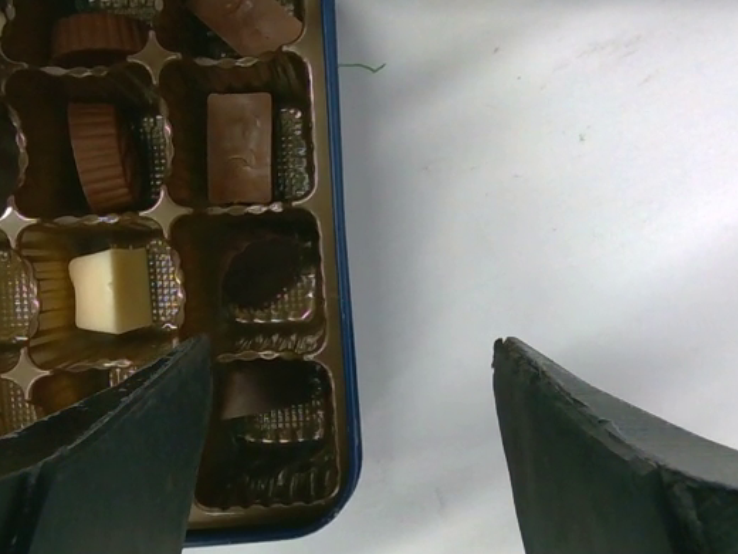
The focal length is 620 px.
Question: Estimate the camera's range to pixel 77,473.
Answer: Approximately 76 millimeters

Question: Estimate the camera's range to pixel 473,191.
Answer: Approximately 224 millimeters

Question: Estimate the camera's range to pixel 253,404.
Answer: Approximately 183 millimeters

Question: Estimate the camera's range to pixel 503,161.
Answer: Approximately 224 millimeters

